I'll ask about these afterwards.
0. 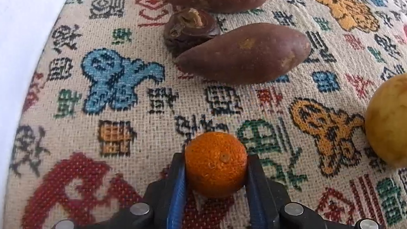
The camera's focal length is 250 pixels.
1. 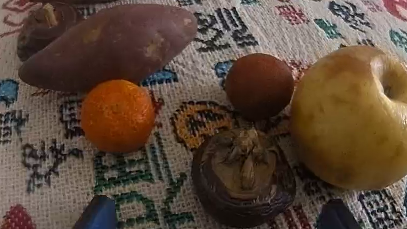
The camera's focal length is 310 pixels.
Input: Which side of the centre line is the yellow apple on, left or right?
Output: Right
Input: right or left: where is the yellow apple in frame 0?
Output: Right
